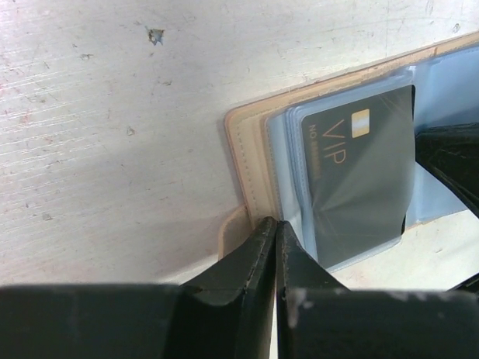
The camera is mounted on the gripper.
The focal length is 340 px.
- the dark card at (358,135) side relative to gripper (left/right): right
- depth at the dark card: 14.6 centimetres
